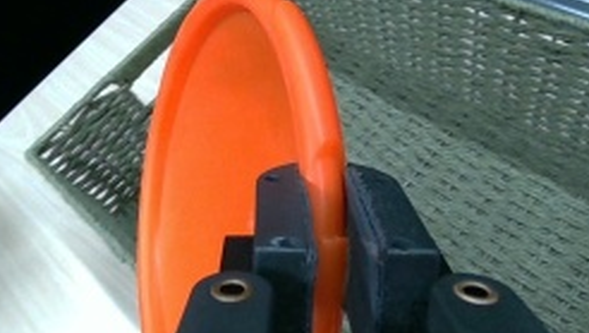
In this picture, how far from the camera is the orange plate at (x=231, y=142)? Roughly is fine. about 21 centimetres
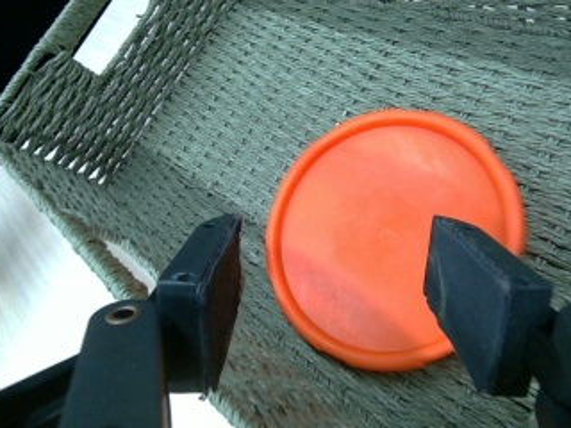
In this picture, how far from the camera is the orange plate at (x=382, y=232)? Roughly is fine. about 23 centimetres
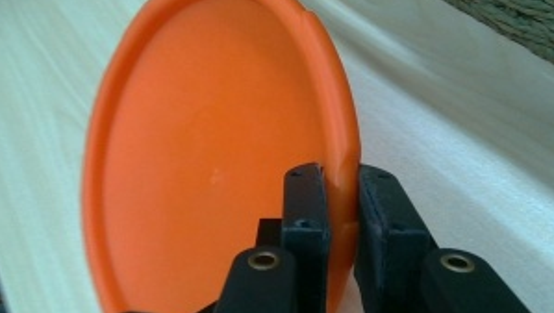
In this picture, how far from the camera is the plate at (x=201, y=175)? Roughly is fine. about 17 centimetres
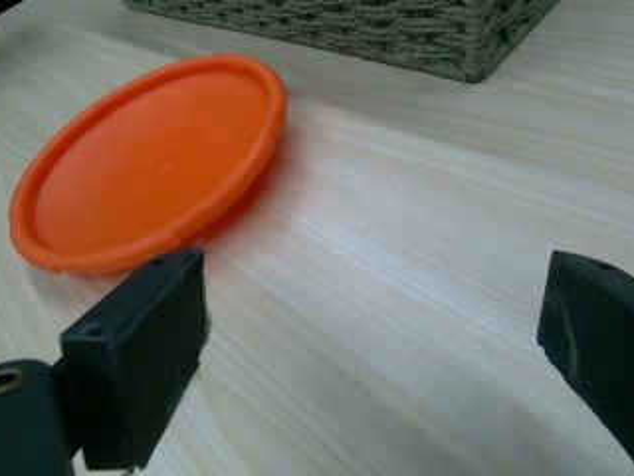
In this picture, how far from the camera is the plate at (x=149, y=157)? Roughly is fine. about 24 centimetres
